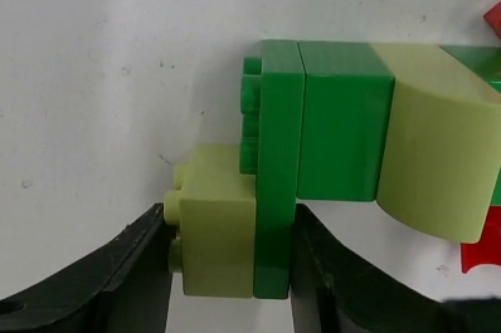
### As the camera sees it, how much left or right, up or down, and forward or back does the yellow-green lego at x=212, y=200 need to travel to get to the green brick at x=349, y=83? Answer in millimetres.
right: 31, up: 26 and back: 13

### The green lego at x=273, y=81 doesn't move. Which direction in the frame, up or down, does the yellow-green lego at x=212, y=200 have to travel to reach it?
up

### Which direction, right or left, gets the green lego at x=273, y=81 over to the green brick at x=349, y=83?
right

### Would a finger opening of 10 millimeters be wide enough for the yellow-green lego at x=212, y=200?
No.

### Is the green brick at x=349, y=83 too wide to fit in the gripper, which opens to 50 millimeters?
No.

